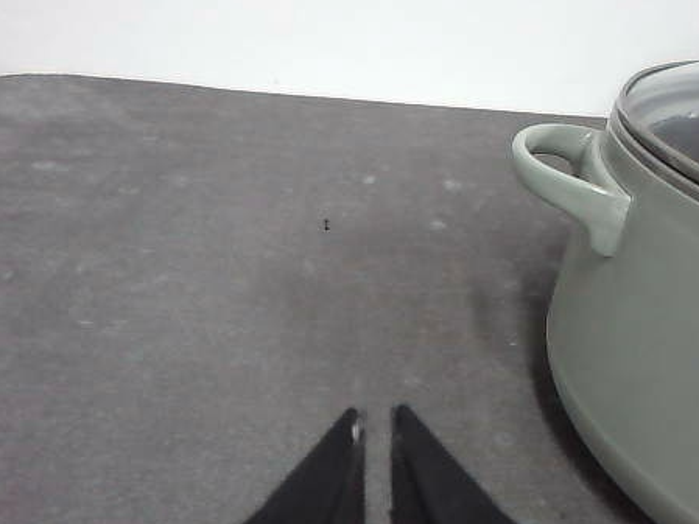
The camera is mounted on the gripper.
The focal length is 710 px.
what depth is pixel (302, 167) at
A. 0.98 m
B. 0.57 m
B. 0.57 m
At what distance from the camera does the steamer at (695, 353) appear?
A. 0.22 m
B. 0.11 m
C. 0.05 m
A. 0.22 m
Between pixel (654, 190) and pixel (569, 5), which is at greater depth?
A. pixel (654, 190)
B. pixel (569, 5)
B. pixel (569, 5)
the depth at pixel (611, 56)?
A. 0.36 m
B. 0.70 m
B. 0.70 m
